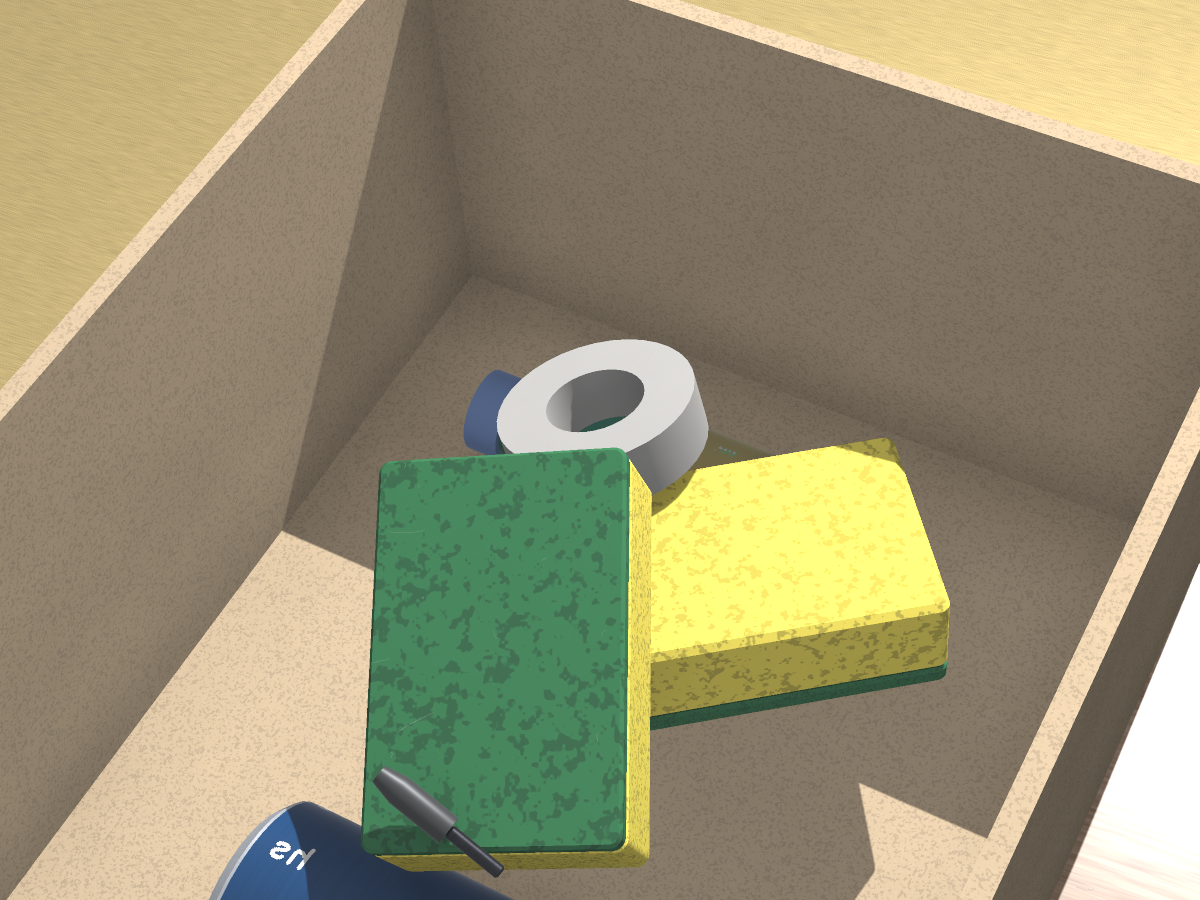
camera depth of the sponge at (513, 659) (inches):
23
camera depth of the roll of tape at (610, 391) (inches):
27
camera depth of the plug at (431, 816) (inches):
23
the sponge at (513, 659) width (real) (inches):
3
